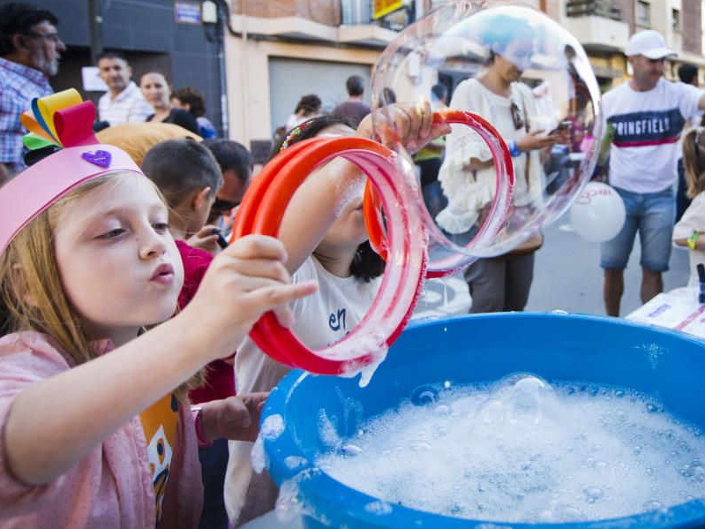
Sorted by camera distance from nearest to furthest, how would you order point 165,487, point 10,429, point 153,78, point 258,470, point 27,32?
point 10,429
point 258,470
point 165,487
point 27,32
point 153,78

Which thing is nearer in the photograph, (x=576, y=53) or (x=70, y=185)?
(x=70, y=185)

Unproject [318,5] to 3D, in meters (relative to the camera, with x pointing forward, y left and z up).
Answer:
(11.93, 0.65, 4.88)

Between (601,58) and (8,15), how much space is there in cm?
2112

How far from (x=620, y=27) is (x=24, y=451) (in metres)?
22.8

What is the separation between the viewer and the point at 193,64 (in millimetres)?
10080

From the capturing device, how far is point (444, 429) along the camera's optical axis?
122 cm

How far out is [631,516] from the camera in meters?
0.67

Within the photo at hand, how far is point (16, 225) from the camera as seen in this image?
99 cm

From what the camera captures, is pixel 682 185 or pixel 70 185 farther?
pixel 682 185

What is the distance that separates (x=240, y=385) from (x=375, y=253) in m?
0.47

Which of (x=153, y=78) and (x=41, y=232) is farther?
(x=153, y=78)

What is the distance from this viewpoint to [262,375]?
1.48m

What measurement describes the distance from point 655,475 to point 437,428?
0.39 m

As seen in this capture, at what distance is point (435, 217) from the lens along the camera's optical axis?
1.37m

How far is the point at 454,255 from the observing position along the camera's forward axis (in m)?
1.20

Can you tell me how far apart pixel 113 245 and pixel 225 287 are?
380mm

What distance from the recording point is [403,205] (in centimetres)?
92

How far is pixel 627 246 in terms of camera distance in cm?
376

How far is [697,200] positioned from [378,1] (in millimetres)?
10068

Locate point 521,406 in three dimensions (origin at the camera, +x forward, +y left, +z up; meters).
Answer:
(1.27, -0.34, -0.28)

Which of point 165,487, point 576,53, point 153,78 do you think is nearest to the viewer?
point 165,487

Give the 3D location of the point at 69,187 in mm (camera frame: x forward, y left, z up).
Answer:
(995, 435, 118)
